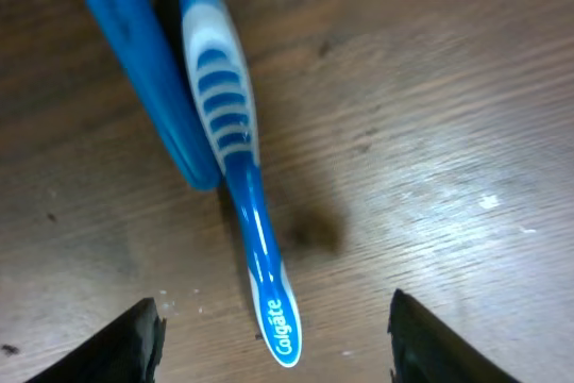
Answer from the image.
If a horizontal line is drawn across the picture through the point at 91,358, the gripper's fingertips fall above it.
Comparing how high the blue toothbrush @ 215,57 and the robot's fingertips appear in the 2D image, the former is higher.
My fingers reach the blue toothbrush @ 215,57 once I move 1.0 cm to the left, 6.6 cm up and 1.1 cm forward.
